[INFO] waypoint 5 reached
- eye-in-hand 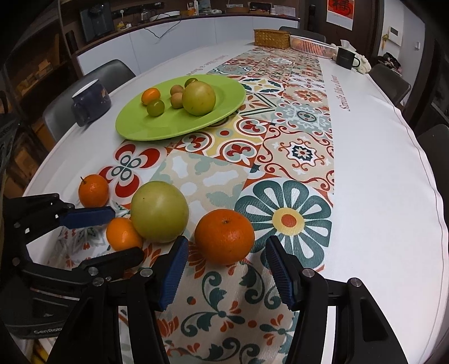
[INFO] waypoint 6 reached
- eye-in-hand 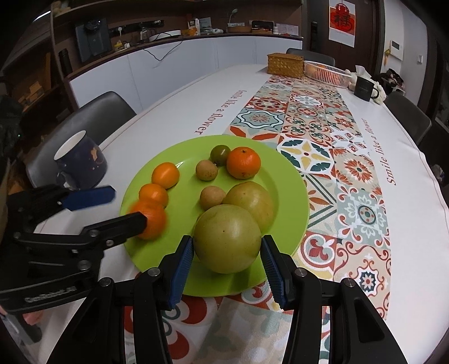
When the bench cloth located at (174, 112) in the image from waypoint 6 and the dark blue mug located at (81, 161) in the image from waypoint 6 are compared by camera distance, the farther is the bench cloth.
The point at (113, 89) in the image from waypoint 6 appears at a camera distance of 67 centimetres.
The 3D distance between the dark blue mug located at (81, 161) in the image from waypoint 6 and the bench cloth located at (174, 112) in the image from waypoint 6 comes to 26 centimetres.
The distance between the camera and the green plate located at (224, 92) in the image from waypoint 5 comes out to 25 centimetres.
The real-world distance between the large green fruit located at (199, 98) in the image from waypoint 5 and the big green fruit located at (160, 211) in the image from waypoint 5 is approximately 16 centimetres.
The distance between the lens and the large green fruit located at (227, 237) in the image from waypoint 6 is 10 centimetres.
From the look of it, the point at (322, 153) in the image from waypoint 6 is 25 centimetres from the camera.
